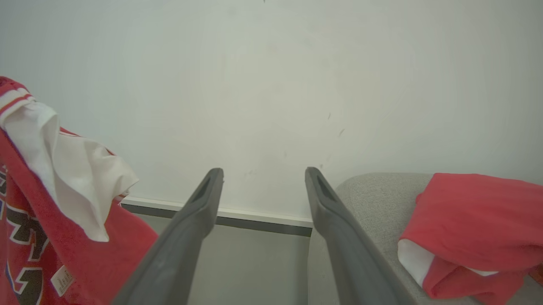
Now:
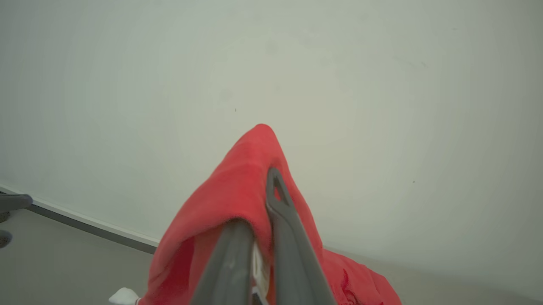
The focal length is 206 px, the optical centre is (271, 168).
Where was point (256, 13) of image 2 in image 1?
out of view
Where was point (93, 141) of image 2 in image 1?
[87, 109]
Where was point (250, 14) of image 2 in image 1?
out of view
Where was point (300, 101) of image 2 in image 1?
out of view
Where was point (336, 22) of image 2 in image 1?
out of view
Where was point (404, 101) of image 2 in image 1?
out of view
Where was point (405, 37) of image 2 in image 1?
out of view
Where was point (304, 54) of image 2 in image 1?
out of view
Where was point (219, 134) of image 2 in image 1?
[235, 46]
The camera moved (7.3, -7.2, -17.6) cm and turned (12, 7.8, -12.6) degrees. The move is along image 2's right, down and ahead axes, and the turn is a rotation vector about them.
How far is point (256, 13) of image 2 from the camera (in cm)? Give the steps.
In image 1: out of view, so can't triangulate
Depth ≈ 51.6 cm
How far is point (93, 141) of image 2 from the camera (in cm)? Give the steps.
In image 1: (87, 109)
Lens distortion: too large to triangulate
Depth ≈ 67.1 cm
